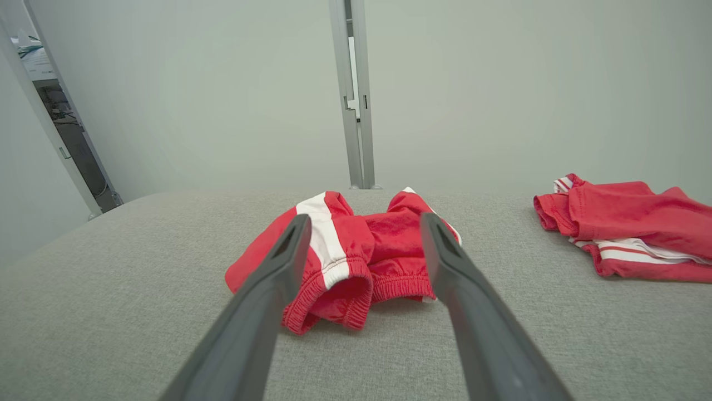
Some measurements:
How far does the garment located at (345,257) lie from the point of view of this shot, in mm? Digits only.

218

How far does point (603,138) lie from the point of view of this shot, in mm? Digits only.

654

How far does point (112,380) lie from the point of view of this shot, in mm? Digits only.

227

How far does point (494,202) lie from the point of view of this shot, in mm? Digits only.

421

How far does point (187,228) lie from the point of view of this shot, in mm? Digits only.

434

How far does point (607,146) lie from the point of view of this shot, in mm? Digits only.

658

